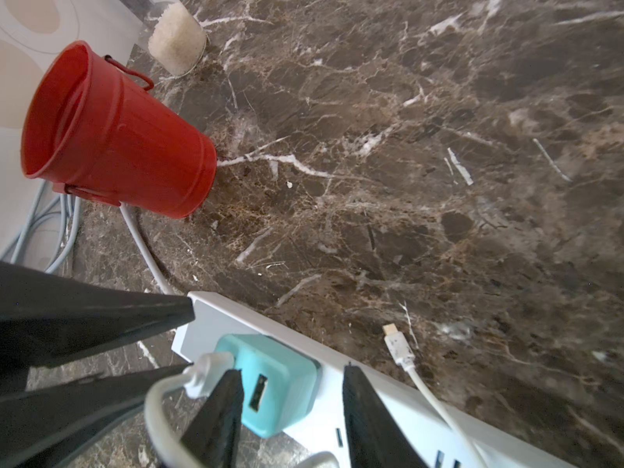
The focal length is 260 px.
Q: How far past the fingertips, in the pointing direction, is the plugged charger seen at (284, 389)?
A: 0.6 centimeters.
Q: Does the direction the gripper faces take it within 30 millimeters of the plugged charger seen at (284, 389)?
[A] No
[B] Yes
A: [B] Yes
